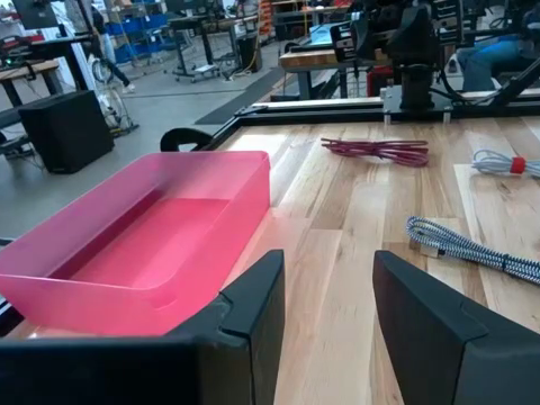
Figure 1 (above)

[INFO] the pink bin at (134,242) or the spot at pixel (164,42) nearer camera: the pink bin at (134,242)
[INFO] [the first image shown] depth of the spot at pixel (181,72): 514cm
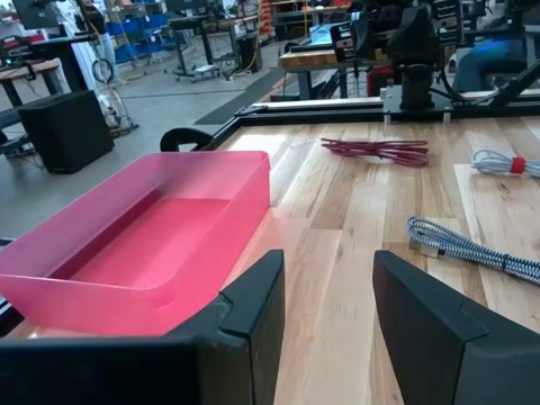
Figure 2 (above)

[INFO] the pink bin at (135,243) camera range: 44cm
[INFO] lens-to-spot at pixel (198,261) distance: 30cm
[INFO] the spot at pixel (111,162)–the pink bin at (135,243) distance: 308cm
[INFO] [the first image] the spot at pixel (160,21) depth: 469cm
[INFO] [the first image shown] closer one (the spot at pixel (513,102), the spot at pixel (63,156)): the spot at pixel (513,102)
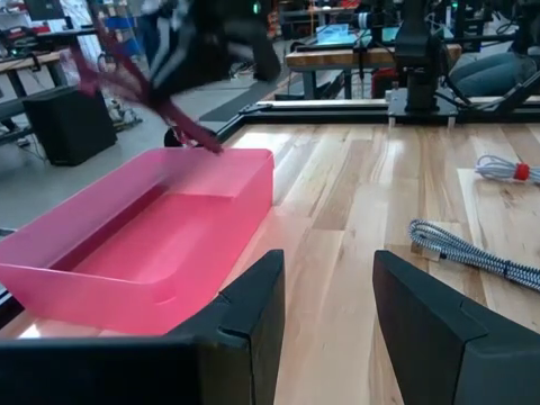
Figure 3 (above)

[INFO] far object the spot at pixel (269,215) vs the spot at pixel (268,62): the spot at pixel (269,215)
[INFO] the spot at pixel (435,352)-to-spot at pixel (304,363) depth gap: 18cm
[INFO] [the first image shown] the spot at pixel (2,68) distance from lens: 329cm
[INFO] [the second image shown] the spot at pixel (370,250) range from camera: 35cm
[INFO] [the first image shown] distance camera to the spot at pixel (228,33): 485cm
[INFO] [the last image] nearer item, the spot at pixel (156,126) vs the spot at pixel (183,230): the spot at pixel (183,230)
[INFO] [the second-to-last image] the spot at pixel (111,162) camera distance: 325cm
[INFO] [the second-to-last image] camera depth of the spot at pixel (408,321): 8cm
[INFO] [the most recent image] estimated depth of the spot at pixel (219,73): 35cm
